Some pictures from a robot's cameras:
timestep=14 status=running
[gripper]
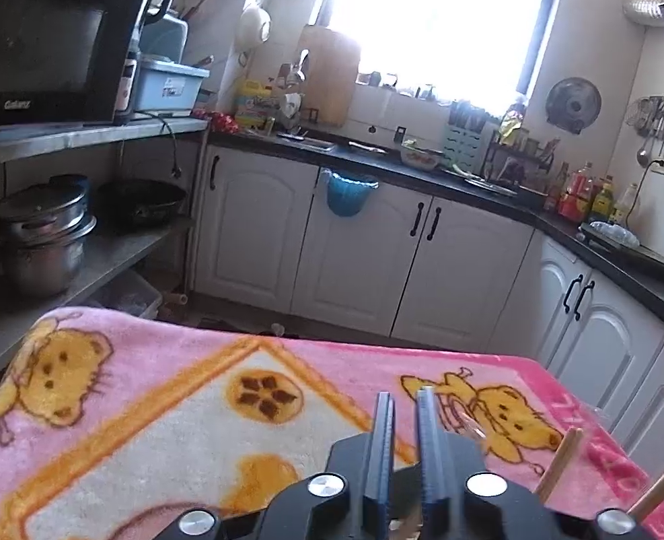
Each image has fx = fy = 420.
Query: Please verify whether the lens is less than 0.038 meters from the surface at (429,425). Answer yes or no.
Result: No.
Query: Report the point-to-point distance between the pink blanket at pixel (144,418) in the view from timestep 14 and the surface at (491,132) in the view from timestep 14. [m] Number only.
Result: 1.93
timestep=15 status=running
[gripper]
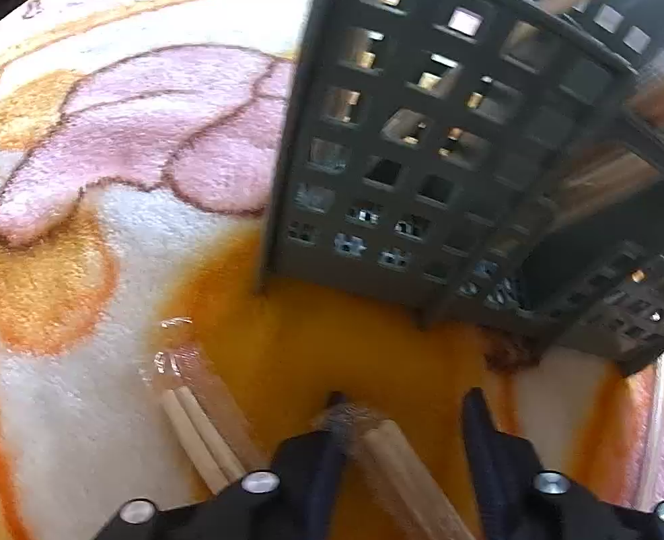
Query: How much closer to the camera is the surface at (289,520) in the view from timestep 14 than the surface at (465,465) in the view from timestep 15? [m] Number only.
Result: 0.05
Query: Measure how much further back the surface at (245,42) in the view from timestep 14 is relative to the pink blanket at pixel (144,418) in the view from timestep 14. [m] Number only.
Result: 1.23
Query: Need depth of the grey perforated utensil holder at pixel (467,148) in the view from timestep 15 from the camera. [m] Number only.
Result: 0.09
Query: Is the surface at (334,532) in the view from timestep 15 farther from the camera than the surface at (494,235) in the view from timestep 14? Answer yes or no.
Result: No.
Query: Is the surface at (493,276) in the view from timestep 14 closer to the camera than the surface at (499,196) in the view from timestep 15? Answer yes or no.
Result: No.
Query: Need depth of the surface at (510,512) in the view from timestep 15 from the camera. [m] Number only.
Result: 0.06
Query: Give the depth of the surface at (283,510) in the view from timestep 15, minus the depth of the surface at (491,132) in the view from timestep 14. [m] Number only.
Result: -1.77
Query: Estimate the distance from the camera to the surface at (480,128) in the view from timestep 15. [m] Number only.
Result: 0.08
